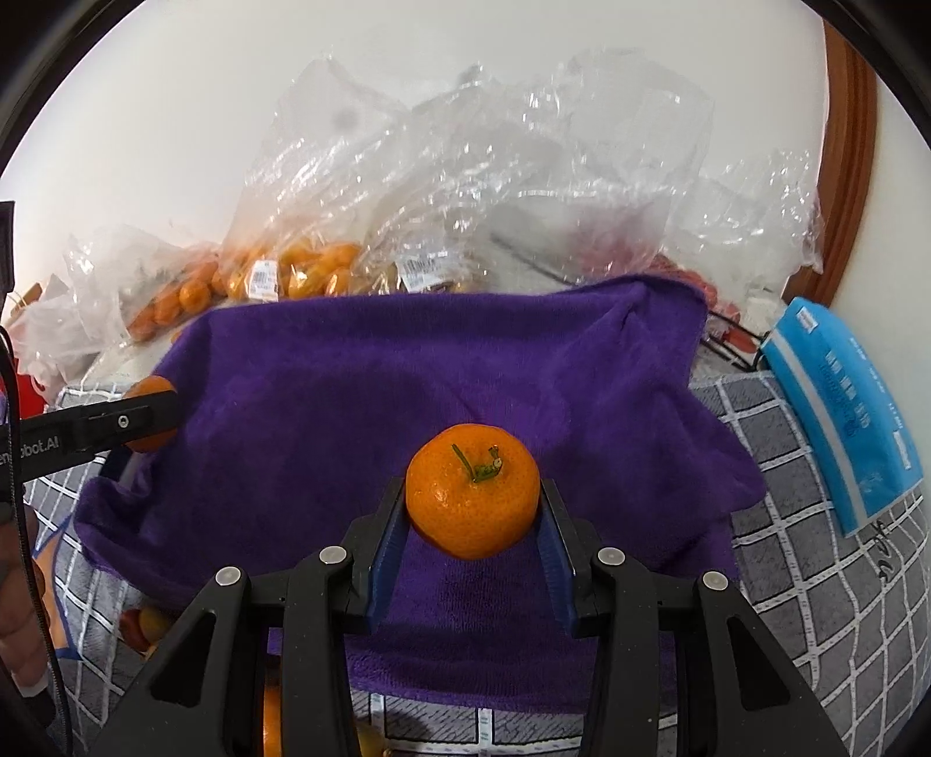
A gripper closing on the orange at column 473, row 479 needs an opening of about 3.9 cm.
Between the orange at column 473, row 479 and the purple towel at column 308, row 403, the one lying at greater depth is the purple towel.
